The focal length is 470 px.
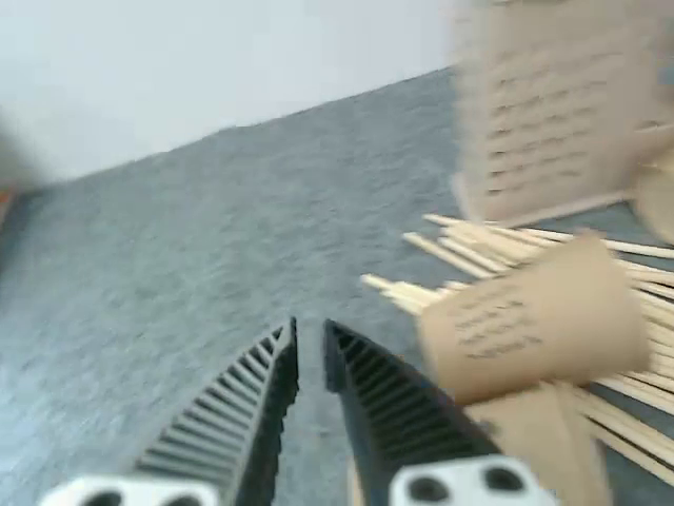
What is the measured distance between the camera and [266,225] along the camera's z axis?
0.386 meters

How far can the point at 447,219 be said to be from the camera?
34.4cm

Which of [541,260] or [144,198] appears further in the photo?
[144,198]

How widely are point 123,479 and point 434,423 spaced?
0.054m

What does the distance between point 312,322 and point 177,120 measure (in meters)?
0.274

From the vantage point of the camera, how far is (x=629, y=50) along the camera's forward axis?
22.7 centimetres

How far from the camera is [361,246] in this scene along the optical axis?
34.7cm

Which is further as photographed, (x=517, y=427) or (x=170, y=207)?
(x=170, y=207)

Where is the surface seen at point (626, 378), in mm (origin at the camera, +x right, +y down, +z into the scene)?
(147, 63, 241)

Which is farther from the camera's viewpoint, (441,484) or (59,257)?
(59,257)

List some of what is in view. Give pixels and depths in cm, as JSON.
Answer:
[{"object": "chopsticks", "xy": [474, 247], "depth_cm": 32.1}]

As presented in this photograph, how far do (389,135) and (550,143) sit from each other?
0.587ft

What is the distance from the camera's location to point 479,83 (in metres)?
0.252

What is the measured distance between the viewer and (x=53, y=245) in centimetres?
43.6

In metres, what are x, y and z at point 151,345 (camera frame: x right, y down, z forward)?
(-0.129, 0.064, 0.334)

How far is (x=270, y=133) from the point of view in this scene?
0.471 m

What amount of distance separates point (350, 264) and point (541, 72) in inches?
6.64

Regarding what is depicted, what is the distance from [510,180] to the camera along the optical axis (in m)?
0.292
